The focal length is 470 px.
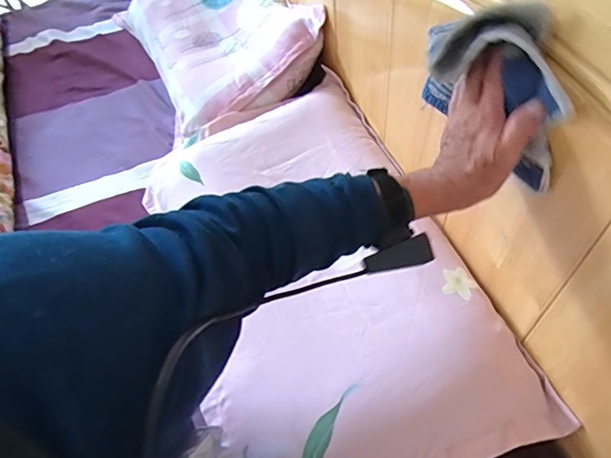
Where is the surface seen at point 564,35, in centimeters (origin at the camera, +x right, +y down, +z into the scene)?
(22.1, -16.6, 37.7)

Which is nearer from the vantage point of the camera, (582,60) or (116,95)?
(582,60)

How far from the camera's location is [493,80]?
1.422 feet

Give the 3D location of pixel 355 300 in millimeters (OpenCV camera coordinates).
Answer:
(70, 97, 646)

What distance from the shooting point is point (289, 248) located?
393mm

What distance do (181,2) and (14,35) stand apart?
470 mm

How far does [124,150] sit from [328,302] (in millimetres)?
633

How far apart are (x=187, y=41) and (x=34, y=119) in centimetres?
39.4

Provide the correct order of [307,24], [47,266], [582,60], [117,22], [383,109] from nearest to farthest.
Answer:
[47,266] < [582,60] < [383,109] < [307,24] < [117,22]

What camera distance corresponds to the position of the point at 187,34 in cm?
112.2

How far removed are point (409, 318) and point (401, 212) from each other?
0.22 metres

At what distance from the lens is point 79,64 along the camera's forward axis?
125.7 centimetres

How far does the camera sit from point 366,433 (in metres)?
0.57

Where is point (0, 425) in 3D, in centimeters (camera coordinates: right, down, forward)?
(-9.3, 6.0, 15.8)

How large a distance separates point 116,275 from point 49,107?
111.9 cm

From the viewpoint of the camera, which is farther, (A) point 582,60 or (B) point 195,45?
(B) point 195,45

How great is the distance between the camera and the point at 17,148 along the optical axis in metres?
1.05

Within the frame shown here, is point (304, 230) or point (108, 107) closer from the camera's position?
point (304, 230)

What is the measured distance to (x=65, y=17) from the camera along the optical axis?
1357 millimetres

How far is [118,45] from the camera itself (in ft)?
4.27

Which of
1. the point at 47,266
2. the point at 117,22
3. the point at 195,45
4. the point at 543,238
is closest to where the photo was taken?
the point at 47,266

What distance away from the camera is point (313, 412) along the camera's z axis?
0.59m

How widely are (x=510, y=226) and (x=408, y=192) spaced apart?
0.609 feet
